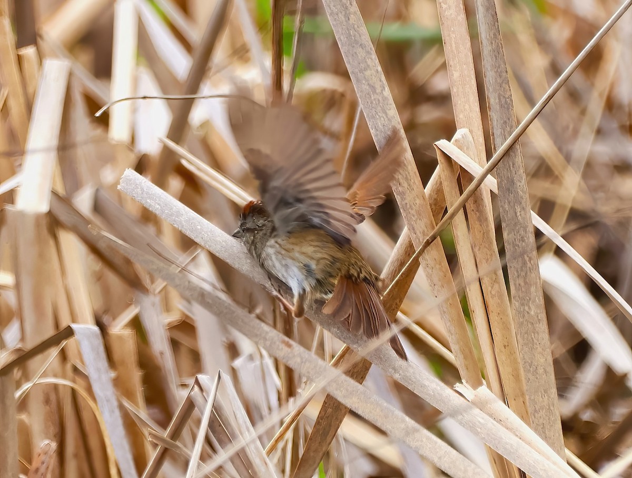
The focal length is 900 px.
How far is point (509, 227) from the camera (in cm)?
45.7
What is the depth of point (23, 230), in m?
0.541
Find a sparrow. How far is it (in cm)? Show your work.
Pixel: (312, 215)
Edge pixels: (249, 100), (404, 359)
Size in the image = √((404 - 249)² + (359 - 100)²) = 302 px
Actual size ≈ 16.5 cm
Distance from the camera = focal length · actual size / size in the image = 900 · 16.5 / 302 = 49.2 cm
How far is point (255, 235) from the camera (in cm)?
55.3
